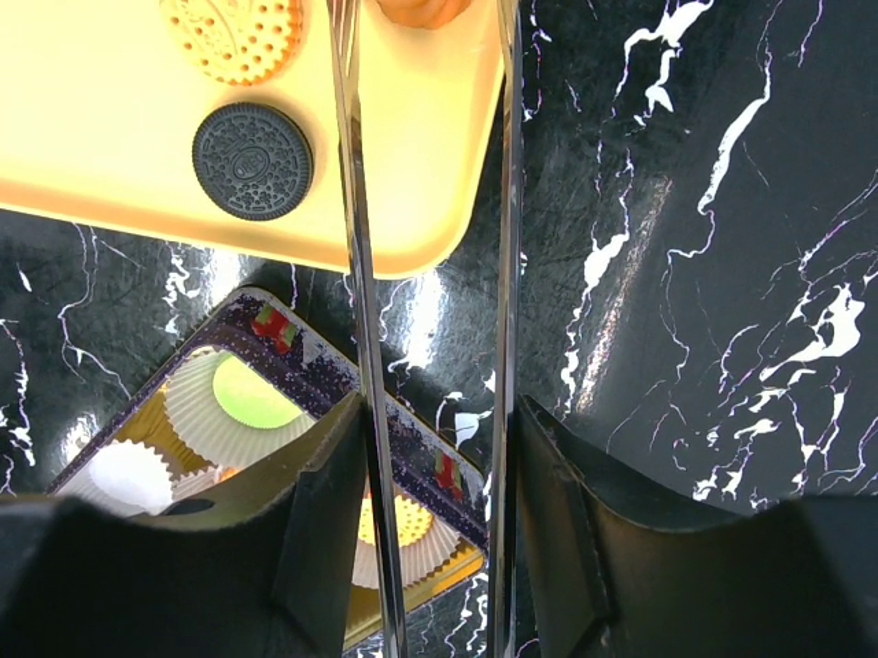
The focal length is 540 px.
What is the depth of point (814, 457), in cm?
29.7
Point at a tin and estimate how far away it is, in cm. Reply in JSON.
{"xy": [329, 369], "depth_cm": 24.4}
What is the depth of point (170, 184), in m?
0.223
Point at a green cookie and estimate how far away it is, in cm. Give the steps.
Location: (254, 390)
Edge pixels: (216, 372), (282, 425)
Size in the image = sqrt((282 - 216)**2 + (425 - 372)**2) = 85 px
True size ~ 4.1 cm
Distance = focal length * true size / size in the image = 540 * 4.1 / 85 = 26.0 cm
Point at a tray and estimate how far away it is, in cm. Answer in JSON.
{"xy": [412, 180], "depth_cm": 22.3}
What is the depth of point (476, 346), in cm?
26.4
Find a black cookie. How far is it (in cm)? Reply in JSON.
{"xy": [251, 161], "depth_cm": 20.8}
